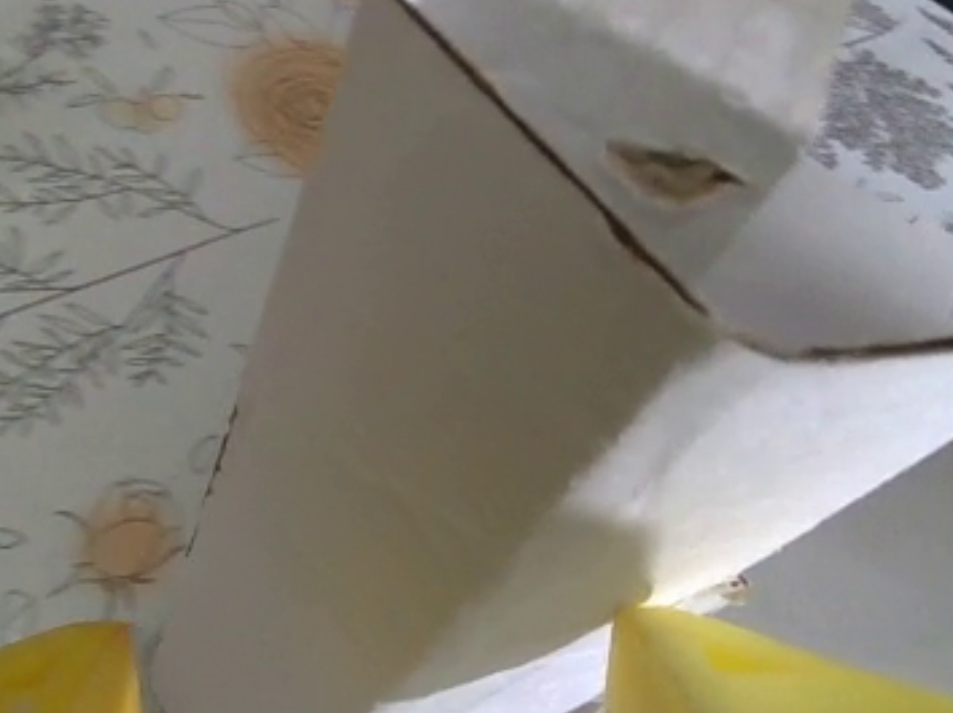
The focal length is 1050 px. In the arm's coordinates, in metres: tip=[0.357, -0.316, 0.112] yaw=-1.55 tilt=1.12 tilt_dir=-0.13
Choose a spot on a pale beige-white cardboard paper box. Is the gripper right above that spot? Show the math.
Pale beige-white cardboard paper box: pixel (507, 447)
Spot straight below the gripper: (373, 667)
Offset right in the image ≈ 0.000 m
Offset up in the image ≈ 0.006 m
Image right, in the arm's axes = (cos(yaw), sin(yaw)) = (cos(-1.55), sin(-1.55)) = (0.021, -1.000)
Image up, in the arm's axes = (-sin(yaw), cos(yaw)) = (1.000, 0.021)
Move = offset right · image right + offset up · image up = 0.000 · (0.021, -1.000) + 0.006 · (1.000, 0.021) = (0.006, 0.000) m
Goal = tip + move = (0.357, -0.316) + (0.006, 0.000) = (0.363, -0.316) m
Length of the move = √(0.006² + 0.000²) = 0.006 m
Lined up (within 0.02 m)? 0.006 < 0.02, so yes
